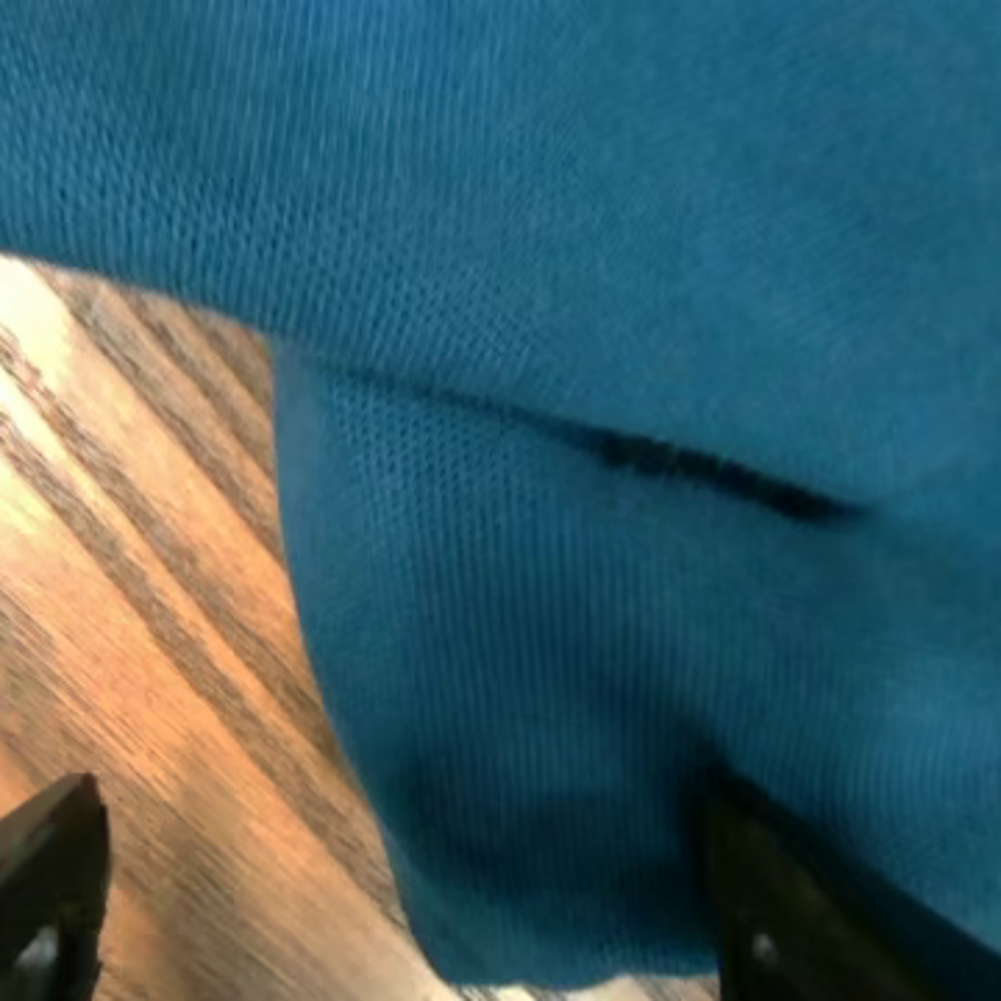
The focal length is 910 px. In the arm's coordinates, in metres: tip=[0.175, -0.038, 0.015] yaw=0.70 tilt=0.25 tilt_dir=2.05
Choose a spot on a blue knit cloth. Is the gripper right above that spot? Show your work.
Blue knit cloth: pixel (860, 246)
Spot straight below the gripper: (405, 820)
Error right in the image ~ 0.043 m
Error up in the image ~ 0.058 m
Image right, in the arm's axes = (cos(yaw), sin(yaw)) = (cos(0.70), sin(0.70)) = (0.765, 0.644)
Image up, in the arm's axes = (-sin(yaw), cos(yaw)) = (-0.644, 0.765)
Move = error right * image right + error up * image up = 0.043 * (0.765, 0.644) + 0.058 * (-0.644, 0.765) = (-0.004, 0.072) m
Target = tip + move = (0.175, -0.038) + (-0.004, 0.072) = (0.171, 0.034) m
Length of the move = sqrt((-0.004)**2 + 0.072**2) = 0.072 m
Lined up (within 0.02 m)? 0.072 >= 0.02, so no
